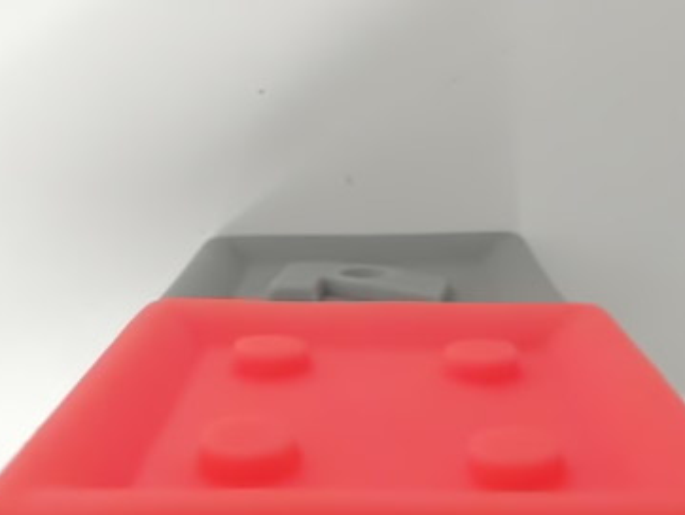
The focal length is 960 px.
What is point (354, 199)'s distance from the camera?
0.167m

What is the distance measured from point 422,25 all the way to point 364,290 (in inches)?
1.93

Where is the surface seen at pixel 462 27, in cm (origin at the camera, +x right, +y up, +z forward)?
(2.0, 3.7, 16.0)

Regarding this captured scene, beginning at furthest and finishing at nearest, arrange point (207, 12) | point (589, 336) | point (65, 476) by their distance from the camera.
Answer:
point (207, 12)
point (589, 336)
point (65, 476)

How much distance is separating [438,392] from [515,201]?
0.086 metres

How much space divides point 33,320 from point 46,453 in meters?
0.110

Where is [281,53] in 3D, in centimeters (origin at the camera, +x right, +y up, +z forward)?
(-1.0, 3.3, 16.2)

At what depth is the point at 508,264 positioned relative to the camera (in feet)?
0.512

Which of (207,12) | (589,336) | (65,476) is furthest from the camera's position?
(207,12)

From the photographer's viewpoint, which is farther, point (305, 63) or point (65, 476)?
point (305, 63)

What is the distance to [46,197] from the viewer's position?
17.0 cm

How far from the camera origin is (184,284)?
0.478 feet

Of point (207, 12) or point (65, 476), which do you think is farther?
point (207, 12)

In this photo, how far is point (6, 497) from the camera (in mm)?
65

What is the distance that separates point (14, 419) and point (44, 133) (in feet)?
0.175

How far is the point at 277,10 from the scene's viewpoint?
16.1 centimetres

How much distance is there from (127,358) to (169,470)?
0.020 m

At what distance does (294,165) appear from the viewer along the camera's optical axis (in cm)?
16.6

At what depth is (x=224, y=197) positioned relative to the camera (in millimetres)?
168

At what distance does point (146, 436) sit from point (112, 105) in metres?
0.101

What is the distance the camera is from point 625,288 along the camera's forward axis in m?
0.168

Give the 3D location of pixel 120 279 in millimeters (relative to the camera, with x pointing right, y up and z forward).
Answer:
(-39, -4, 172)

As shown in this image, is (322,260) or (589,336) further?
(322,260)
